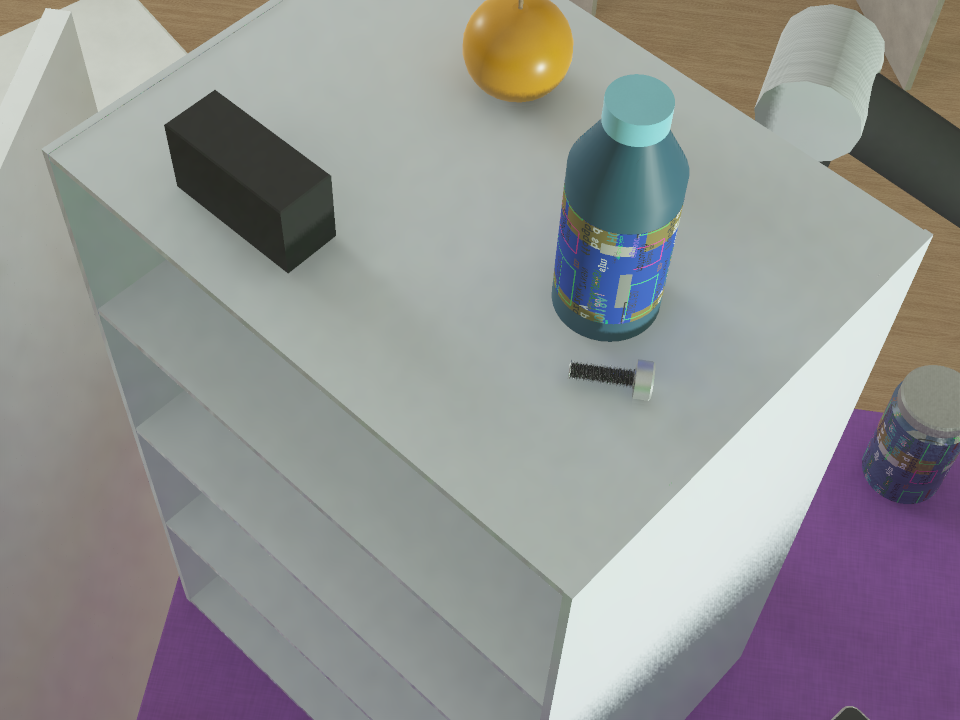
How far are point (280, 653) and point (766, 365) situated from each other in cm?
63.2

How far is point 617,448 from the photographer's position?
2.217ft

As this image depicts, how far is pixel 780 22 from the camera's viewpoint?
2987 millimetres

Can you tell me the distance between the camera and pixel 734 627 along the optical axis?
3.545 ft

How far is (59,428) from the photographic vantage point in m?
1.21

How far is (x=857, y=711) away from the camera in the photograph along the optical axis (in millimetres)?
1186

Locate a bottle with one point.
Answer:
[620,213]

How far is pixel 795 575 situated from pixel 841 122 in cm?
56.5

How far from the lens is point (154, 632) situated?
160.9 centimetres

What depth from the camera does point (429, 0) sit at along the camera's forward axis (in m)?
0.84

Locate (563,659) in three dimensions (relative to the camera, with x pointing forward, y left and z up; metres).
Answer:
(0.692, -0.040, -0.143)

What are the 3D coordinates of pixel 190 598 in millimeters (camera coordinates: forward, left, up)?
(1226, 246, -202)

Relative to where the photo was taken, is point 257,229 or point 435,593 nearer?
point 257,229

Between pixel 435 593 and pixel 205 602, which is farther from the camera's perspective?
pixel 205 602

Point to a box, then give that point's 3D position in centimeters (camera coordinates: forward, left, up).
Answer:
(252,180), at (69.9, 11.0, 8.7)

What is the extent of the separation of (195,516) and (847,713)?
0.55 m

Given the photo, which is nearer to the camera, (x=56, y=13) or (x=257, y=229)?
(x=257, y=229)

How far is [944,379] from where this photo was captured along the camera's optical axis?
122.8 centimetres

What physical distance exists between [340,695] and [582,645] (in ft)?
1.72
